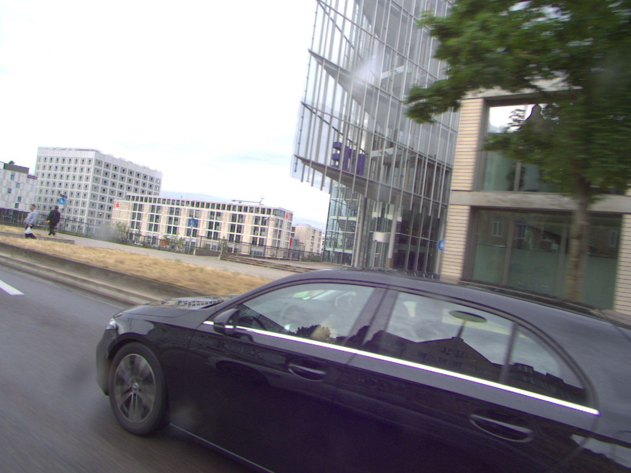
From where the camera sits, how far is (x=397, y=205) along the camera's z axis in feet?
115

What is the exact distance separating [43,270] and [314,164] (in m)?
21.8

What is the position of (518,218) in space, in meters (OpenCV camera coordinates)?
(7.78, -0.66, 15.00)

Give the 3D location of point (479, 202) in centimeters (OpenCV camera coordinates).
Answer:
(561, -113, 1337)

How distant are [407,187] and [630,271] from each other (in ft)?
85.2

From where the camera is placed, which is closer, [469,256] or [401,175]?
[469,256]

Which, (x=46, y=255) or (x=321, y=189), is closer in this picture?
(x=46, y=255)

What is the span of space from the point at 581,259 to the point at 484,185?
6862 millimetres

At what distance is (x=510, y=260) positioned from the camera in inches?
514

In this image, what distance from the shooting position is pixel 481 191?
13740 millimetres

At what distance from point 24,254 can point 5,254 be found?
1.57 ft

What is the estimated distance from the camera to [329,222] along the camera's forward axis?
48.9m

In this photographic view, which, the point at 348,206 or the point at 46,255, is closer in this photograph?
the point at 46,255

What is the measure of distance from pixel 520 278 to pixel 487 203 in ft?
8.56

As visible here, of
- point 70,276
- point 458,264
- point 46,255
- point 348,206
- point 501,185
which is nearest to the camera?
point 70,276

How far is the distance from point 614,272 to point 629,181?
246 inches

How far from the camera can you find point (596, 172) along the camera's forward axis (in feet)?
22.5

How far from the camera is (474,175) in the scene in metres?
13.6

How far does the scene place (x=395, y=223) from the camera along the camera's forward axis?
35.0 m

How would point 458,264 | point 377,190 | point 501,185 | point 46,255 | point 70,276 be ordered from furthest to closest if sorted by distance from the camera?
point 377,190, point 501,185, point 458,264, point 46,255, point 70,276

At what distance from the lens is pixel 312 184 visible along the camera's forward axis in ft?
98.8

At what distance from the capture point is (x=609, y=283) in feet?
38.6

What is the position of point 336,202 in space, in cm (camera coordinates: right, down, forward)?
(262, -394, 4770)
